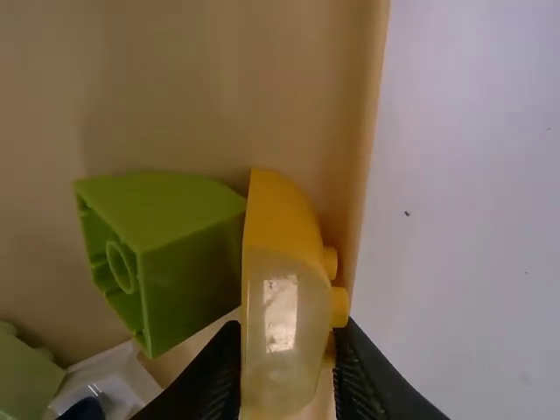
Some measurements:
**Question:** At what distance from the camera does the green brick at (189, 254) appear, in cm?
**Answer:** 6.9 cm

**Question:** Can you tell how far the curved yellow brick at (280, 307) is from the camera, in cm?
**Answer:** 6.8 cm

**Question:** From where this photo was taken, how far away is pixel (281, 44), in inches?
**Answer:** 2.9 in

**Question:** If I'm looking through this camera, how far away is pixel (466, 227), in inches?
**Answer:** 4.1 in

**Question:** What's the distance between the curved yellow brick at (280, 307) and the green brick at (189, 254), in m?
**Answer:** 0.021 m

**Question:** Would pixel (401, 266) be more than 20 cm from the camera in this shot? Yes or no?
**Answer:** no

